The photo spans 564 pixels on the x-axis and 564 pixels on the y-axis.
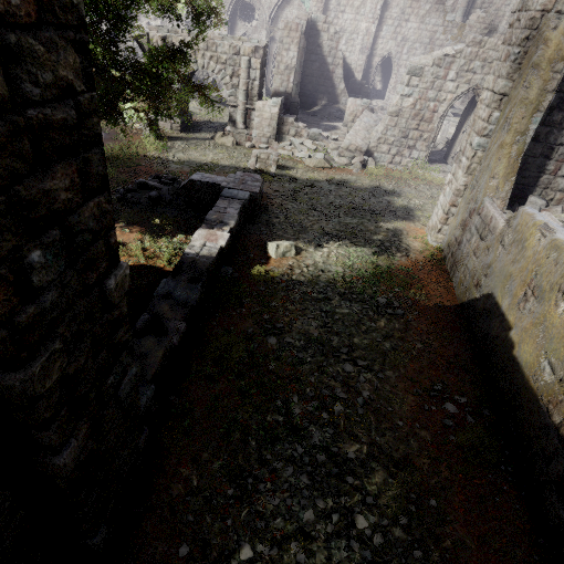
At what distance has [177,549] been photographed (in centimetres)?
432

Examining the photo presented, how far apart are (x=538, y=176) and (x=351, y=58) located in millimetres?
29807

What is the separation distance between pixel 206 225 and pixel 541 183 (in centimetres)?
1024

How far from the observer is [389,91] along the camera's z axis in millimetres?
35908

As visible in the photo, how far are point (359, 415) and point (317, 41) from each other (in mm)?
27975

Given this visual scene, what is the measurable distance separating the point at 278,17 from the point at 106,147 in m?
26.2

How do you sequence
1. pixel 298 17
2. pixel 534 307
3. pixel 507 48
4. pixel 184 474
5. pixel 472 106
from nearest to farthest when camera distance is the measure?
pixel 184 474 < pixel 534 307 < pixel 507 48 < pixel 472 106 < pixel 298 17

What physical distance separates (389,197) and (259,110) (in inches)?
353

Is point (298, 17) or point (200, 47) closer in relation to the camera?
point (200, 47)

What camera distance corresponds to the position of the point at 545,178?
11.3m

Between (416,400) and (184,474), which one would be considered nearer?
(184,474)

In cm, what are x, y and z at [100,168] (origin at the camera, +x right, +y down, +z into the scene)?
(-132, -82, 248)

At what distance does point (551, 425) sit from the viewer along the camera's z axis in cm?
568

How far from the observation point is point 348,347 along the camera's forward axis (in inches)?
310

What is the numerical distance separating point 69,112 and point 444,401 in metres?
7.41

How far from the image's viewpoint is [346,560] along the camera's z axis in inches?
180

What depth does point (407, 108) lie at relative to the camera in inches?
743

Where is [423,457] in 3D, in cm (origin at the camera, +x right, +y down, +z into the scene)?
(231, 290, 597)

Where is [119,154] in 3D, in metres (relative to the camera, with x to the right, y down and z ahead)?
(-7.72, -6.06, 16.41)

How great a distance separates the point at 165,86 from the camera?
25.1 ft

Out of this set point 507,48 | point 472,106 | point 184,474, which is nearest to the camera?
point 184,474

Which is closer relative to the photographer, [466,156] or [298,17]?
[466,156]

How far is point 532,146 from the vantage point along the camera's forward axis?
35.7 feet
